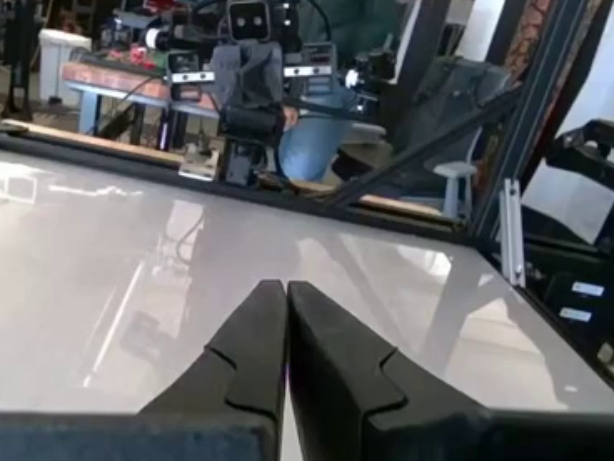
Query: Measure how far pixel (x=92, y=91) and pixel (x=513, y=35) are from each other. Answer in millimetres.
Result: 3185 millimetres
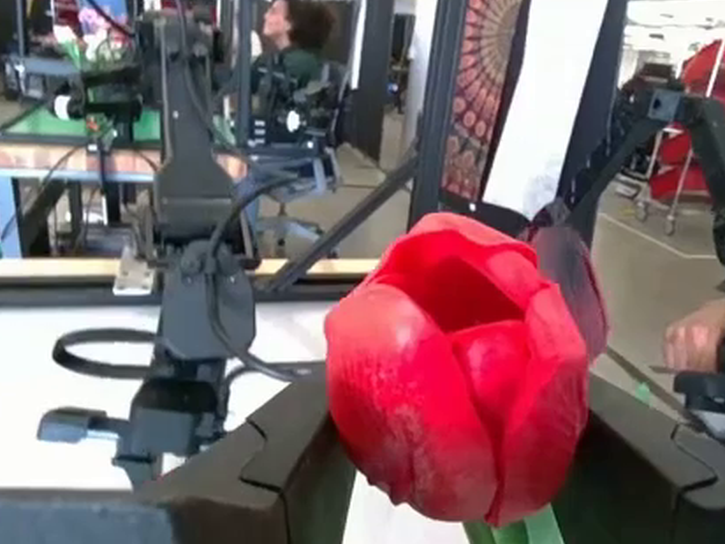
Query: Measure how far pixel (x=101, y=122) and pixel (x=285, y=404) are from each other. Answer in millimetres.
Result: 1846 millimetres
